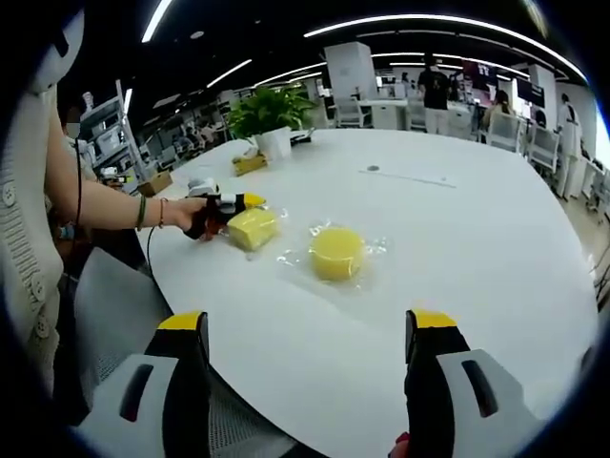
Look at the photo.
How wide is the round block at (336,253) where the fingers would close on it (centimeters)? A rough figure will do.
About 8 centimeters

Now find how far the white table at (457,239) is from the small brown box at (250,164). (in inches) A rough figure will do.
About 28 inches

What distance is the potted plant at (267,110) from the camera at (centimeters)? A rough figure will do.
About 65 centimeters

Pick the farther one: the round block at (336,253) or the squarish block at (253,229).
The squarish block

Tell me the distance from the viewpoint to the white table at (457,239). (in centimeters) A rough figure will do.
About 28 centimeters

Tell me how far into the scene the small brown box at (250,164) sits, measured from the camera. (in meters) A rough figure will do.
About 0.74 meters

